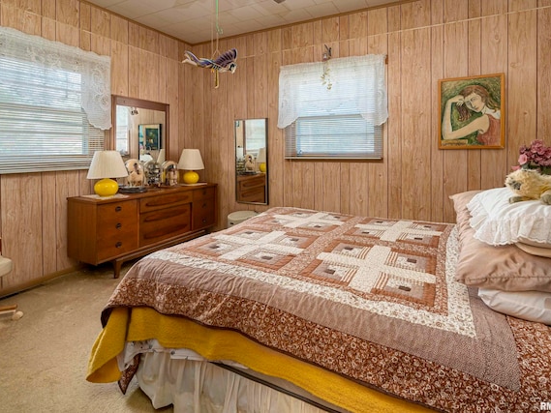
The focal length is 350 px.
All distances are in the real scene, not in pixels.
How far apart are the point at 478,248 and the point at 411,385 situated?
0.63m

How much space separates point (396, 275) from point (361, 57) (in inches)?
111

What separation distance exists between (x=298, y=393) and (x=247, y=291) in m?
0.44

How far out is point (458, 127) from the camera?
3.37 metres

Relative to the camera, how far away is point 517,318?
1.23m

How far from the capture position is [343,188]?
3960 millimetres

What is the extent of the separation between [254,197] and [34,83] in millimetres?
2564

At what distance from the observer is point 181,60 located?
15.3 ft

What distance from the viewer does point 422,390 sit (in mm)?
1069

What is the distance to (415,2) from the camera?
11.4 feet

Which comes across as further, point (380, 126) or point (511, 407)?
point (380, 126)

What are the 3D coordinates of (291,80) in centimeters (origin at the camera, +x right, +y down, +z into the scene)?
(19, -146, 408)

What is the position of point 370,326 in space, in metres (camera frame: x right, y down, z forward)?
(0.33, 0.42, 1.22)

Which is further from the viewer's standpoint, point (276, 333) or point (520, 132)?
point (520, 132)

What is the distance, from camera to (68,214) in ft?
11.2

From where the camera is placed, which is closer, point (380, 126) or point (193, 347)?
point (193, 347)

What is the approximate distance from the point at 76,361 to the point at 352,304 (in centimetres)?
179

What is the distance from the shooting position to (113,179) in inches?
151

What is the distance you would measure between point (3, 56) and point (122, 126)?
48.3 inches

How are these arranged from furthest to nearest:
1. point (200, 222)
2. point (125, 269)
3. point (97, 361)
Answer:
1. point (200, 222)
2. point (125, 269)
3. point (97, 361)

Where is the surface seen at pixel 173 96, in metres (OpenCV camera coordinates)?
(-1.34, -1.46, 4.56)

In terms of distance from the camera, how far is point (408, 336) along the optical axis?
116 cm

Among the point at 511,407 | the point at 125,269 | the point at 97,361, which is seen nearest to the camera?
the point at 511,407
